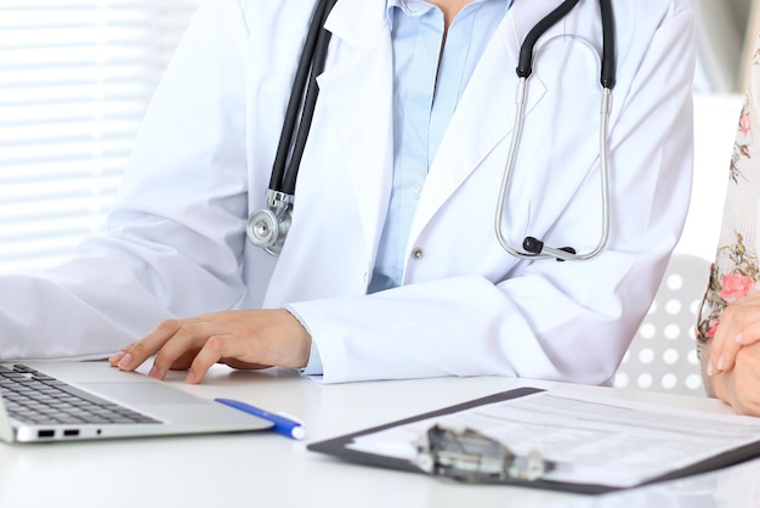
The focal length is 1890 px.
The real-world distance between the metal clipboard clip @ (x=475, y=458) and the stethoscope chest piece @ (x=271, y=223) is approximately 2.1 ft.
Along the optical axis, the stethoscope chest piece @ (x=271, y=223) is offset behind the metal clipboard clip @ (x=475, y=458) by 1.9 ft.
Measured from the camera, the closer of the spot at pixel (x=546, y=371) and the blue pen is the blue pen.
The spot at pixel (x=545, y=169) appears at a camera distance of 6.4 ft.
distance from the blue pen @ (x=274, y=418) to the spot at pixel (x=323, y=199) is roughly 1.6 ft
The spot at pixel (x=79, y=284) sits 6.2 ft from the camera.
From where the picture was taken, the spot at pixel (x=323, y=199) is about 6.6 ft away.
